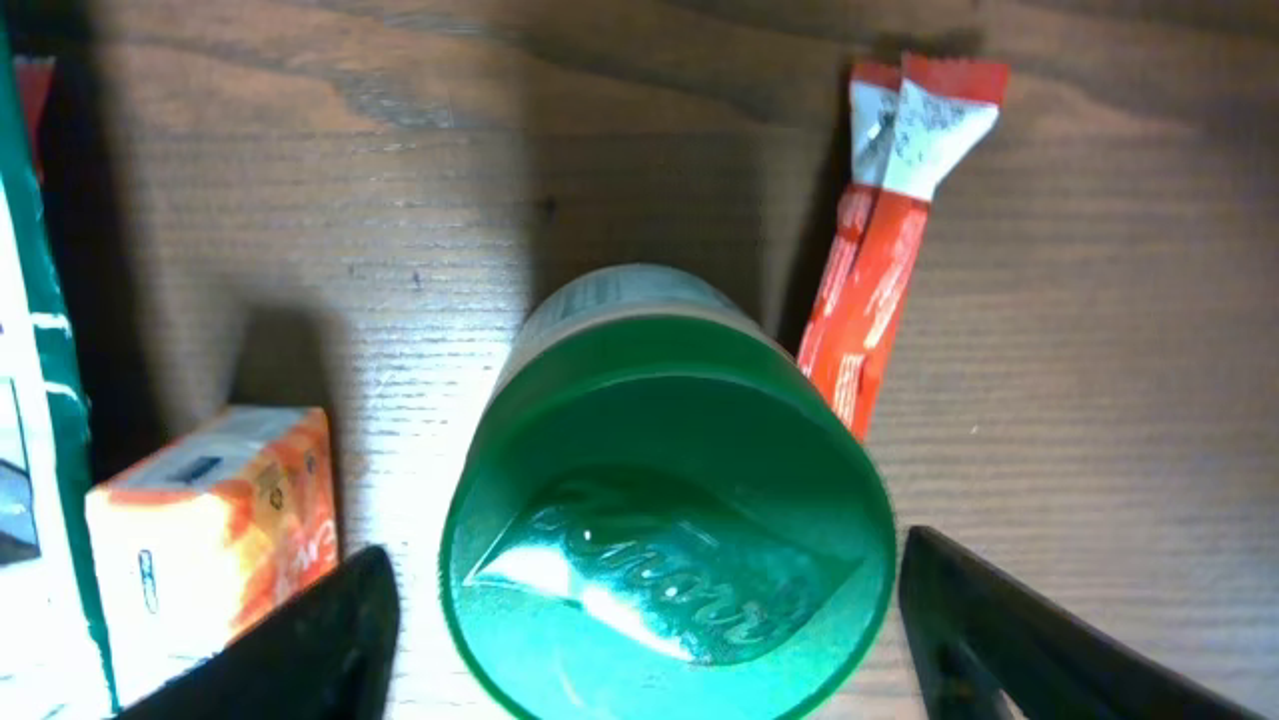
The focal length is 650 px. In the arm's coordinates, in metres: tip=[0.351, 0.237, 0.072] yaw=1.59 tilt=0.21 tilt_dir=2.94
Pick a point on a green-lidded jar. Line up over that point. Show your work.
Green-lidded jar: at (668, 553)
Where the gripper would land: (632, 595)
Gap right in the image ≈ 0.004 m
Gap up in the image ≈ 0.009 m
Image right, in the arm's axes = (cos(yaw), sin(yaw)) = (cos(1.59), sin(1.59)) = (-0.019, 1.000)
Image up, in the arm's axes = (-sin(yaw), cos(yaw)) = (-1.000, -0.019)
Move = gap right · image right + gap up · image up = 0.004 · (-0.019, 1.000) + 0.009 · (-1.000, -0.019) = (-0.009, 0.004) m
Goal = tip + move = (0.351, 0.237) + (-0.009, 0.004) = (0.342, 0.241) m
Length of the move = √((-0.009)² + 0.004²) = 0.010 m
Lined up before the move (within 0.02 m)? 0.010 < 0.02, so yes
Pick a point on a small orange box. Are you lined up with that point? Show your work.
Small orange box: at (210, 519)
Where the gripper would land: (632, 595)
Gap right in the image ≈ -0.080 m
Gap up in the image ≈ -0.003 m
Image right, in the arm's axes = (cos(yaw), sin(yaw)) = (cos(1.59), sin(1.59)) = (-0.019, 1.000)
Image up, in the arm's axes = (-sin(yaw), cos(yaw)) = (-1.000, -0.019)
Move = gap right · image right + gap up · image up = -0.080 · (-0.019, 1.000) + (-0.003) · (-1.000, -0.019) = (0.005, -0.080) m
Goal = tip + move = (0.351, 0.237) + (0.005, -0.080) = (0.356, 0.157) m
Length of the move = √(0.005² + (-0.080)²) = 0.080 m
Lined up (within 0.02 m)? 0.080 ≥ 0.02, so no
